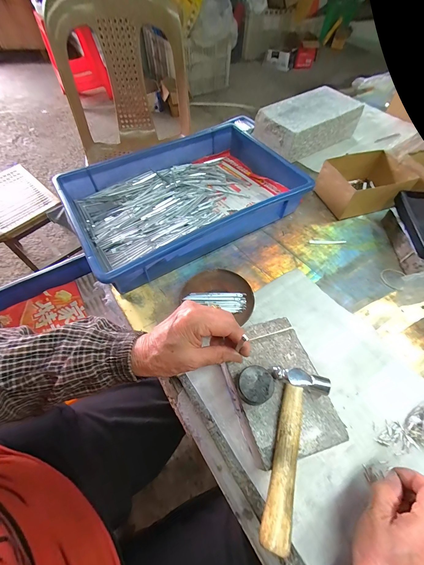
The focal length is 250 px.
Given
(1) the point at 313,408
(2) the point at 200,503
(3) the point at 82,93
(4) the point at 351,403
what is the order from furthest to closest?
(3) the point at 82,93 > (2) the point at 200,503 > (4) the point at 351,403 > (1) the point at 313,408

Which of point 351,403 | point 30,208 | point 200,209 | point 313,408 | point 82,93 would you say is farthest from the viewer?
point 82,93

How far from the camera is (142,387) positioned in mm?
401

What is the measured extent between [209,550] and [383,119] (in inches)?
42.26

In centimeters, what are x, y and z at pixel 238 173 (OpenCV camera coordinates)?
(6.5, -26.6, 60.0)

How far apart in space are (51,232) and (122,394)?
114.9 centimetres

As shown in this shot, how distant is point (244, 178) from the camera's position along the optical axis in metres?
0.592

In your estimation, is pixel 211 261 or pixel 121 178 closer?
pixel 211 261

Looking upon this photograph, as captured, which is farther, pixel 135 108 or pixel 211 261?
pixel 135 108

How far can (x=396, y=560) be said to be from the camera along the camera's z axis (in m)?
0.195

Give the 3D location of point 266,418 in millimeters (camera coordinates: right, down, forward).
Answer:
(59, 146, 264)

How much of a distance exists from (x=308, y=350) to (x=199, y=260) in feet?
0.790

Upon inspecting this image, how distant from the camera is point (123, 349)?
0.250 metres

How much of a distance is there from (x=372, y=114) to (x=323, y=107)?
0.260m

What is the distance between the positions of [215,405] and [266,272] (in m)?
0.239

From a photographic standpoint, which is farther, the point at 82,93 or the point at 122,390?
the point at 82,93

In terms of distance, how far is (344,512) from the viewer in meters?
0.268

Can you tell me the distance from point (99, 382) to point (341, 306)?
36.6 cm

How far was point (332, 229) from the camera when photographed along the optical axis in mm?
503

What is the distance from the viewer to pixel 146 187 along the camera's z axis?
1.698ft

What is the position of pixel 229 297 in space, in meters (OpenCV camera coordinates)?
(0.028, 0.024, 0.397)

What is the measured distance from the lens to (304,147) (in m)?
0.607
